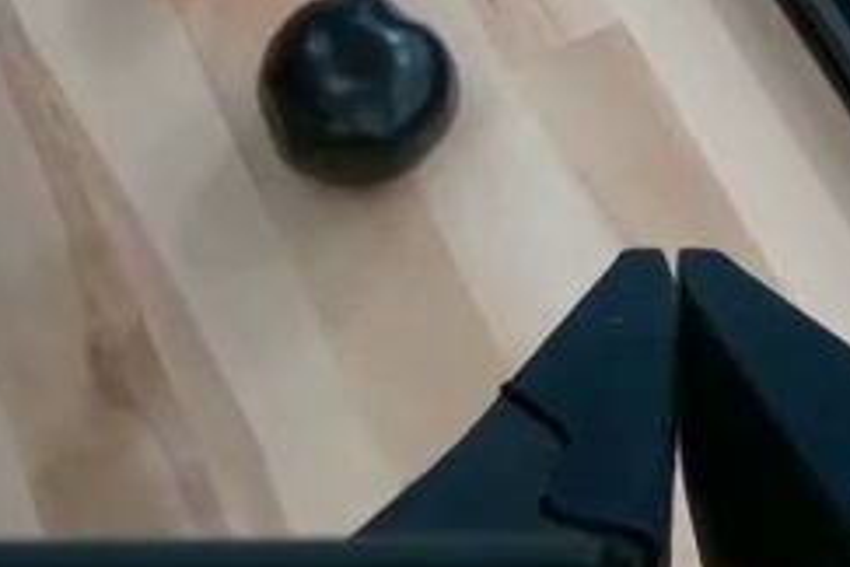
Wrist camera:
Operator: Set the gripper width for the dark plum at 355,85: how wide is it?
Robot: 57 millimeters
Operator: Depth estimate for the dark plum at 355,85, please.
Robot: 322 millimeters
